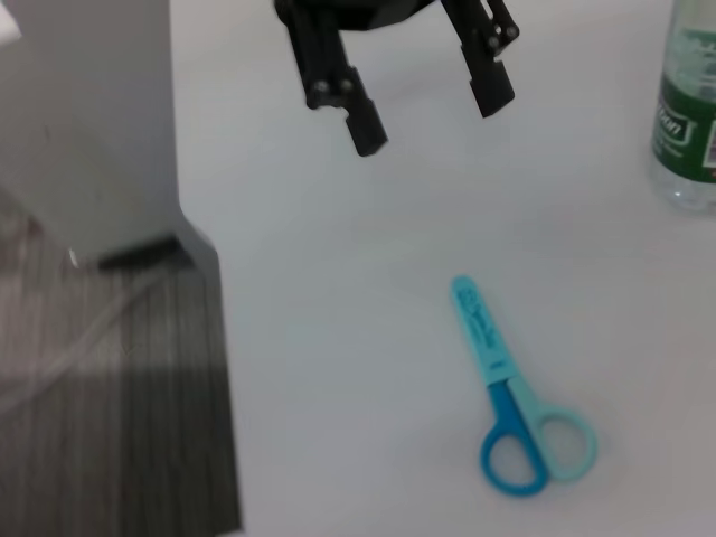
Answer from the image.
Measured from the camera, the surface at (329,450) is 34 cm away.
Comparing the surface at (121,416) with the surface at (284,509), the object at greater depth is the surface at (121,416).
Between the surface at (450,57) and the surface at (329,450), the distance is 30 cm.
